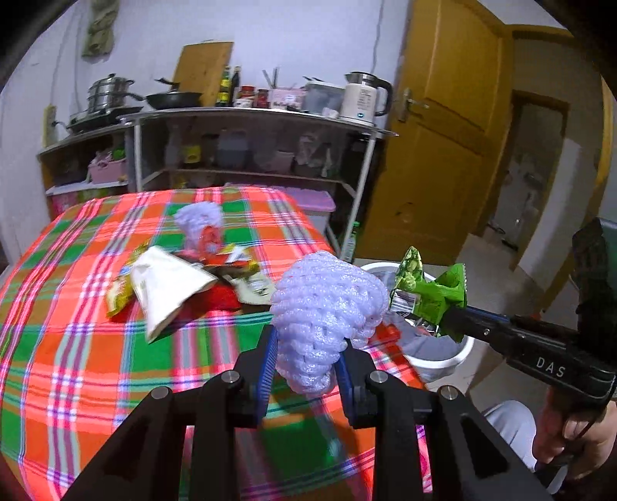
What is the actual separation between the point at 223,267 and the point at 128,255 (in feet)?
0.54

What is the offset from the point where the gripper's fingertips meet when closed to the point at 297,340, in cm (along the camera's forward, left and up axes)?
(-3.2, 0.3, 0.4)

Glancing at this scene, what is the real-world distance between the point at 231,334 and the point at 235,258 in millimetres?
81

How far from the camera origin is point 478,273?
5.057 ft

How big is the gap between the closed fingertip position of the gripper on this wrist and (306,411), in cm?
8.3

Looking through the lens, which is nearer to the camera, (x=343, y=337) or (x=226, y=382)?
(x=226, y=382)

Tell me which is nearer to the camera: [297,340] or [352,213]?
[297,340]

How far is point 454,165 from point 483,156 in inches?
10.31

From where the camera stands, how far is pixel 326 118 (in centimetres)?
77.8

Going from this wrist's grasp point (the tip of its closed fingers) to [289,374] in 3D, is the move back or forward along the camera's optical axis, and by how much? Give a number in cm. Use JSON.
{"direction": "back", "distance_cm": 2.6}

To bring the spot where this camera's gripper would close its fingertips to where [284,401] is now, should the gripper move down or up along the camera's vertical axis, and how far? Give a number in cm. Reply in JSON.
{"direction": "down", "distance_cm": 7.0}

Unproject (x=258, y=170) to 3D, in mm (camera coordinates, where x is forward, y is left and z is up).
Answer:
(1151, 247, 516)

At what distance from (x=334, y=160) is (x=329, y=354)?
4.231 feet

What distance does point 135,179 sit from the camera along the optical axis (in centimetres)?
79.8

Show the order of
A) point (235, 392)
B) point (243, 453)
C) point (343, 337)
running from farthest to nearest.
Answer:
point (243, 453) > point (343, 337) > point (235, 392)

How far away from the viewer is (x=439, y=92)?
790 mm

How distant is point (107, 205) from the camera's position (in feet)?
1.23

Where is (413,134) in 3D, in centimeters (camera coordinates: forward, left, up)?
(93.9, -53.2, 66.4)

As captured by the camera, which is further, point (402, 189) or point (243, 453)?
point (402, 189)

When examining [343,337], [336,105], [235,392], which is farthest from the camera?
[336,105]

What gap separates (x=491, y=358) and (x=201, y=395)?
4.310 ft

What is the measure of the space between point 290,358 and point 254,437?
0.09m

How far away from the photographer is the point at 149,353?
171mm

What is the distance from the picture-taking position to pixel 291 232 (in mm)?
390

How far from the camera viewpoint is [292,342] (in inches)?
3.94

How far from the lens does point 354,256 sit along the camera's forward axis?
4.378 feet

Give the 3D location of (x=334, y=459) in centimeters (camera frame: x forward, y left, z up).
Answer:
(13.0, -2.1, -13.8)
